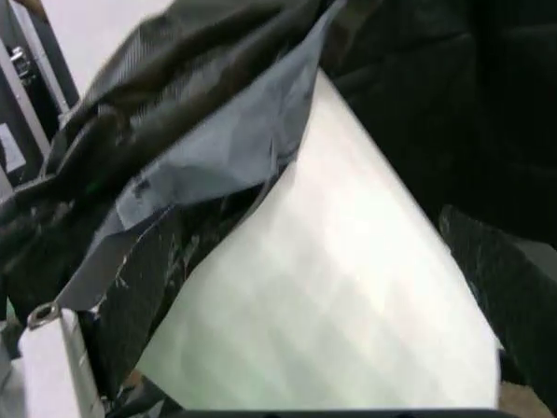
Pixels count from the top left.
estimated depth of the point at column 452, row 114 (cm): 36.1
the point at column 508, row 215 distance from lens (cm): 36.5
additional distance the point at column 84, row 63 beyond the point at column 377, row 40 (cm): 26.8
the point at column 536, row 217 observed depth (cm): 34.9
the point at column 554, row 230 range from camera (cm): 34.3
